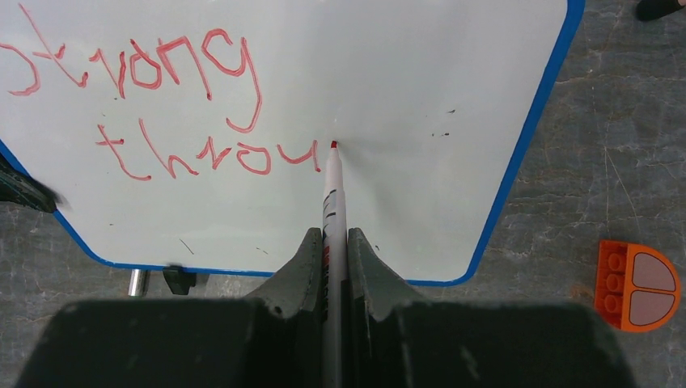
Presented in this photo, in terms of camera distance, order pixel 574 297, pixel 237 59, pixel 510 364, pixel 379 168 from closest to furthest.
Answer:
1. pixel 510 364
2. pixel 237 59
3. pixel 379 168
4. pixel 574 297

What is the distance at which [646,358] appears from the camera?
0.276 meters

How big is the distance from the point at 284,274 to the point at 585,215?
0.285 metres

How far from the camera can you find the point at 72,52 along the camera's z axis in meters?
0.161

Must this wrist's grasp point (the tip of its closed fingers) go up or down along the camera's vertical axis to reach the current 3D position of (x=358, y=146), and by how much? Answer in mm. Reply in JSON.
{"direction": "up", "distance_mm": 43}

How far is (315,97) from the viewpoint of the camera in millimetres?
168

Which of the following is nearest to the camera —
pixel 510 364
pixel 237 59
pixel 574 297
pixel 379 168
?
pixel 510 364

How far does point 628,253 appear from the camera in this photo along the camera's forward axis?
250mm

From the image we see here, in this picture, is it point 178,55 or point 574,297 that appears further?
point 574,297

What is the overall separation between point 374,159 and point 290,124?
4.8cm

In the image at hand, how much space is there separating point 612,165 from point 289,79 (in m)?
0.275

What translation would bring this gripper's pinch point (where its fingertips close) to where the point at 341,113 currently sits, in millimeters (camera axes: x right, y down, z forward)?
(1, -58, 23)

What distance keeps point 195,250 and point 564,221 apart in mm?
293

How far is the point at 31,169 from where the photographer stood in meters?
0.214

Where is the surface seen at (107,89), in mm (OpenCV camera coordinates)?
(-117, -53, 173)

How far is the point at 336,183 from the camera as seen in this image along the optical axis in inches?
6.31

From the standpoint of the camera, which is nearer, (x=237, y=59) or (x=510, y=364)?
(x=510, y=364)

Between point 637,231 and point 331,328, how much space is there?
0.994ft

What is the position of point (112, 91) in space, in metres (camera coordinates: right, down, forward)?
(-0.115, -0.052, 0.174)

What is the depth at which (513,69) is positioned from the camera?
152mm

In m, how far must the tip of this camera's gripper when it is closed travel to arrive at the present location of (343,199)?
0.016

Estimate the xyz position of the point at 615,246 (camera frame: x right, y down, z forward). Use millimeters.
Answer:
(211, 40, 267)

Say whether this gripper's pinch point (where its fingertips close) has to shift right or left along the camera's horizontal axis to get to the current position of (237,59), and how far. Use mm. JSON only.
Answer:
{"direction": "left", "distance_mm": 46}

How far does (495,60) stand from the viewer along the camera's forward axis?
149mm

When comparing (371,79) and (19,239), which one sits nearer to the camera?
(371,79)

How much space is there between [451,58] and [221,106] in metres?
0.112

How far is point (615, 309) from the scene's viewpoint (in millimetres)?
258
